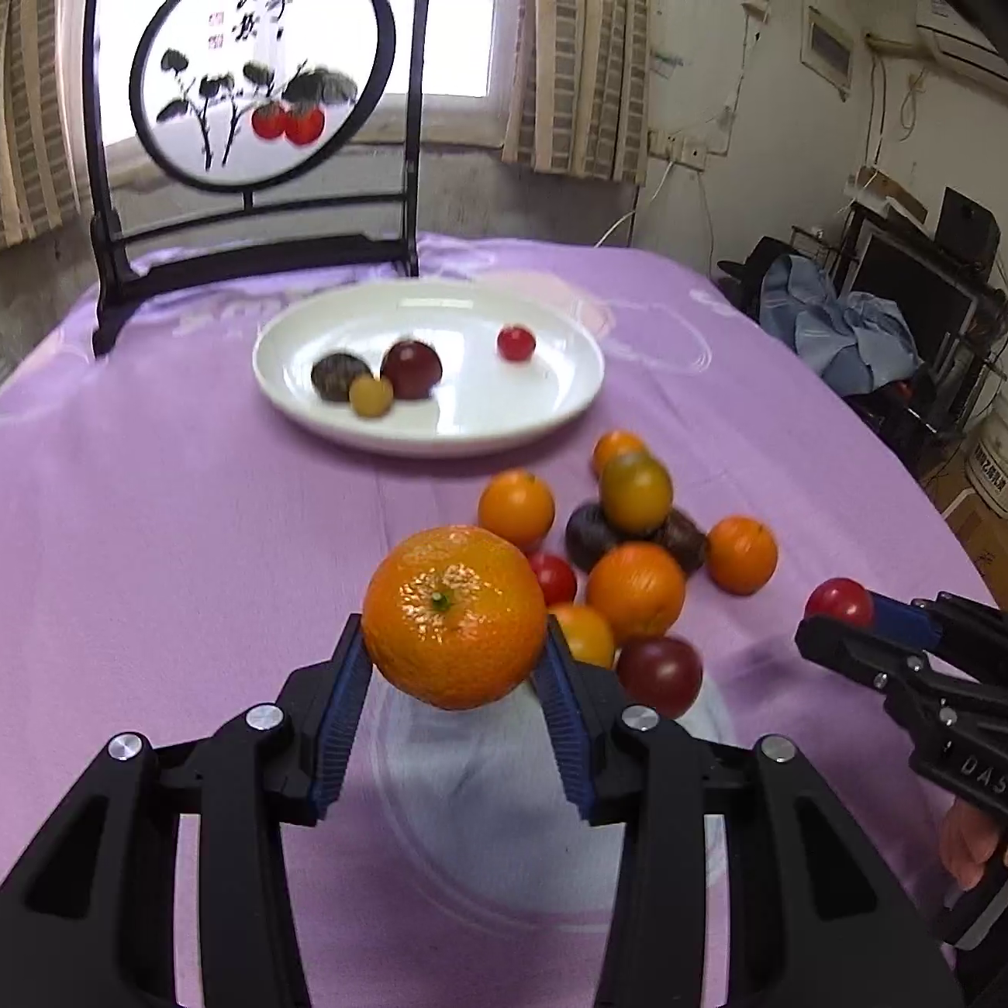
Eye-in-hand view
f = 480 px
farther object (the orange at pixel (455, 617) | the white plate) - The white plate.
the orange at pixel (455, 617) width across - 1.6 inches.
the red tomato at pixel (558, 579) distance from lens - 7.8 inches.
